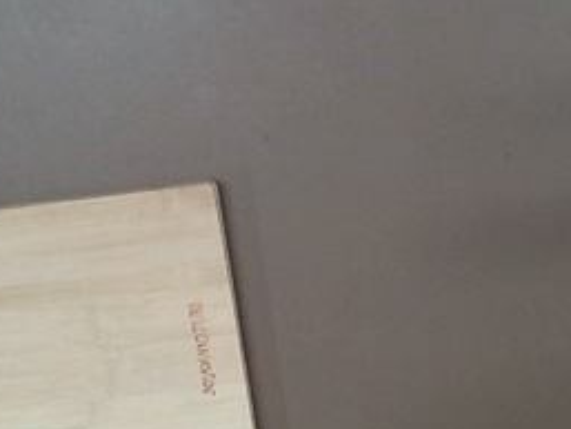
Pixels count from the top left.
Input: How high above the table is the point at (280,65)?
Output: 0.0 centimetres
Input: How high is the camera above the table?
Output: 59.5 centimetres
